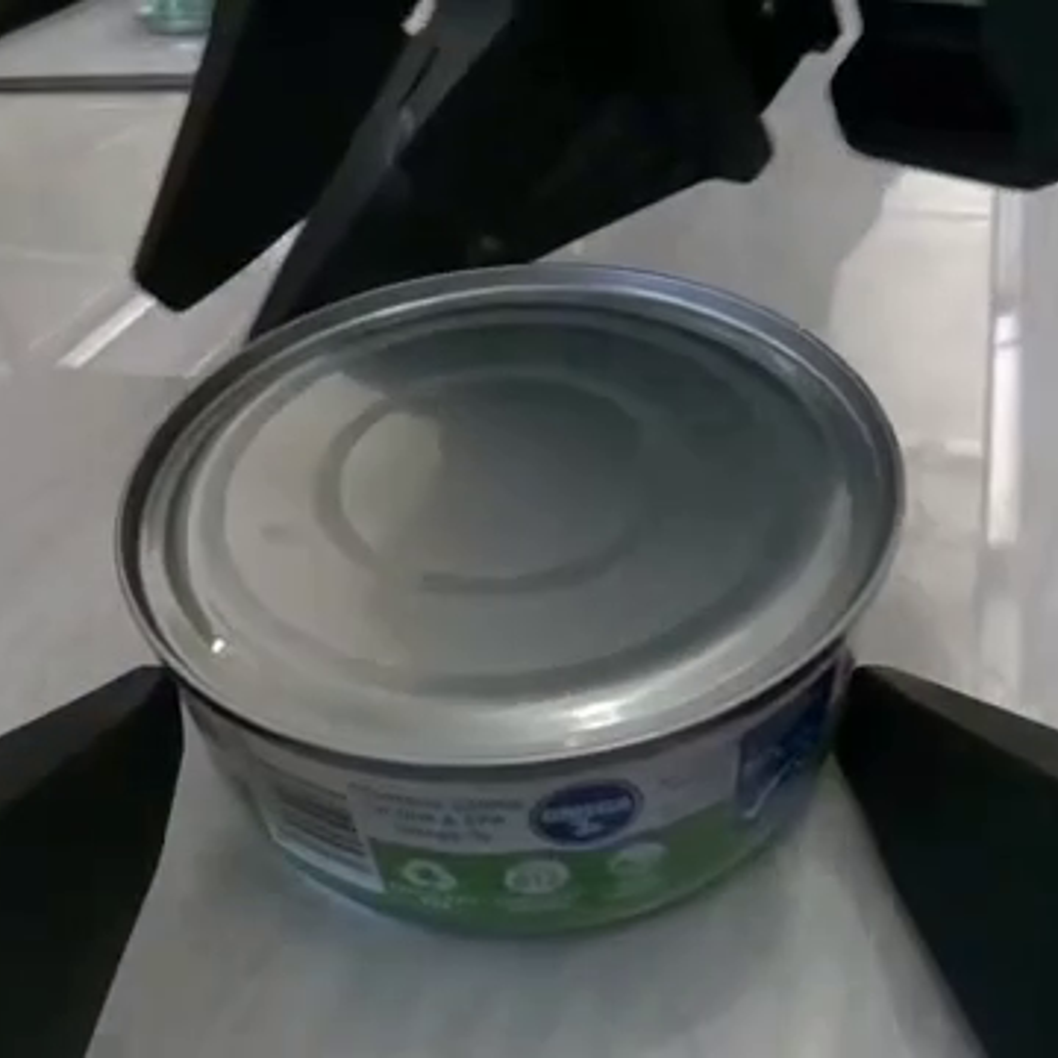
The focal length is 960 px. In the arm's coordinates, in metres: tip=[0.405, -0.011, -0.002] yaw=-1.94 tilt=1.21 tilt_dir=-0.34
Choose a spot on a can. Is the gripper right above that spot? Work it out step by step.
Can: pixel (512, 527)
Spot straight below the gripper: (520, 704)
Offset right in the picture ~ 0.001 m
Offset up in the picture ~ 0.001 m
Picture right, in the arm's axes = (cos(yaw), sin(yaw)) = (cos(-1.94), sin(-1.94)) = (-0.361, -0.933)
Picture up, in the arm's axes = (-sin(yaw), cos(yaw)) = (0.933, -0.361)
Move = offset right * picture right + offset up * picture up = 0.001 * (-0.361, -0.933) + 0.001 * (0.933, -0.361) = (0.001, -0.001) m
New position = tip + move = (0.405, -0.011) + (0.001, -0.001) = (0.406, -0.012) m
Length of the move = sqrt(0.001**2 + (-0.001)**2) = 0.001 m
Lined up (within 0.02 m)? 0.001 < 0.02, so yes
